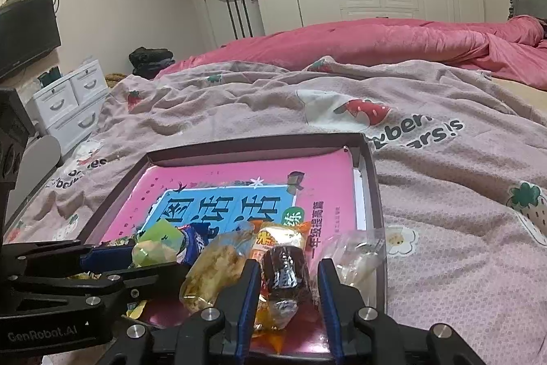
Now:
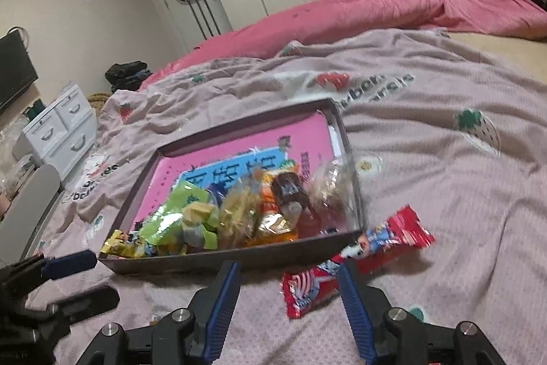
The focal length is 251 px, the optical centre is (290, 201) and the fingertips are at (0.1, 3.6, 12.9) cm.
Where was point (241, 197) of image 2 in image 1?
[219, 264]
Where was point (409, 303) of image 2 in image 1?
out of view
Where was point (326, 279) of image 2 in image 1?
out of view
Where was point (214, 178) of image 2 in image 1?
[200, 209]
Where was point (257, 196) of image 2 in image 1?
[240, 267]
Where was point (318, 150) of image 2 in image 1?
[337, 202]
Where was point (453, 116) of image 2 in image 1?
[508, 187]
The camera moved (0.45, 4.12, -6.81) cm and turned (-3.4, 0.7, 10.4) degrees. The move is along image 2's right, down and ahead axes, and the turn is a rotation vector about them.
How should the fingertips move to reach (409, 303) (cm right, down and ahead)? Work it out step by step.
In image 1: out of view, so can't triangulate
Depth by eye ≈ 12.8 cm
Right of the camera ≈ 7.0 cm
Down from the camera ≈ 6.0 cm
From the fingertips = (right, down, depth) - fingertips = (7.0, 6.0, 12.8) - (0.1, 3.6, 12.9) = (6.9, 2.4, -0.1) cm
Between the fingers? no
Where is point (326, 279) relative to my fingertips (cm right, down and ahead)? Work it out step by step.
In image 1: out of view, so can't triangulate
Depth by eye ≈ 16.4 cm
Right of the camera ≈ 2.4 cm
Down from the camera ≈ 5.3 cm
From the fingertips = (right, down, depth) - fingertips = (2.4, 5.3, 16.4) - (0.1, 3.6, 12.9) = (2.3, 1.7, 3.5) cm
Between the fingers? no
